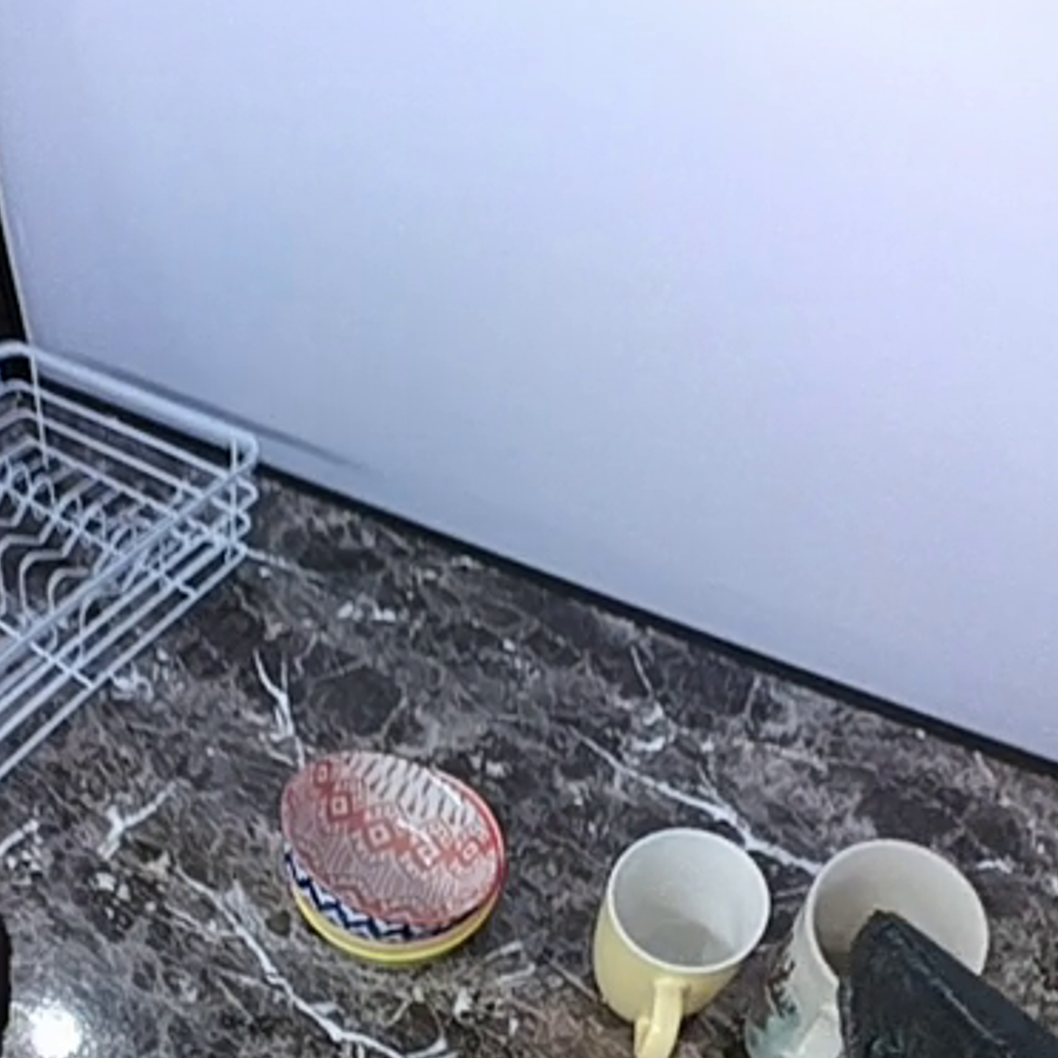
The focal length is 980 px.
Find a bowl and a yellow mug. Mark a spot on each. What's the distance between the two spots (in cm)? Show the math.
Bowl: pixel (391, 840), depth ≈ 51.9 cm
Yellow mug: pixel (684, 914), depth ≈ 45.2 cm
Difference across the image ≈ 15.2 cm
Depth difference = 51.9 - 45.2 = 6.7 cm
Straight-line distance = √(difference across the image² + depth difference²) = √(15.2² + 6.7²) = 16.6 cm
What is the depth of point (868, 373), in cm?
55.6
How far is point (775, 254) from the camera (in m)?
0.550
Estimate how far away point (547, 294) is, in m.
0.648
